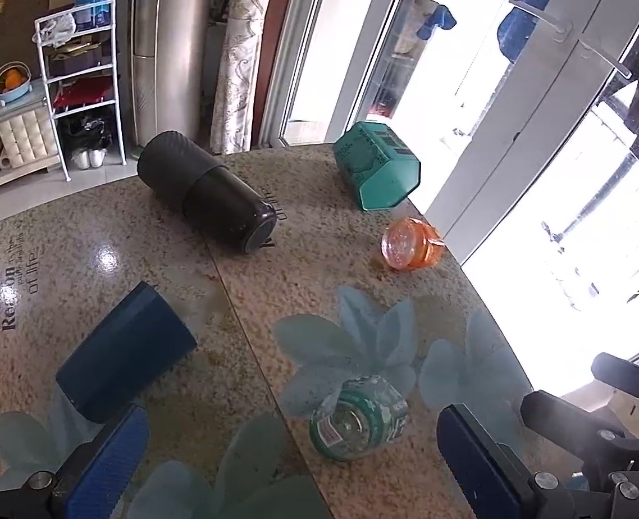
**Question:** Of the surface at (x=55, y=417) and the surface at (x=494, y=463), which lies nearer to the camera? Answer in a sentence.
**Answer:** The surface at (x=494, y=463) is closer to the camera.

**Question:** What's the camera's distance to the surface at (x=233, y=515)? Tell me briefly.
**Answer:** About 21.9 cm.

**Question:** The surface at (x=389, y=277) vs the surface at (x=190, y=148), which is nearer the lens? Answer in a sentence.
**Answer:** It's the surface at (x=190, y=148).

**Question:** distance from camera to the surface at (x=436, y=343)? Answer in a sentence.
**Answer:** I'd say 38.1 cm.

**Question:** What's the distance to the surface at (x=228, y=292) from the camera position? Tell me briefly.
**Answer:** Roughly 34.8 cm from the viewpoint.

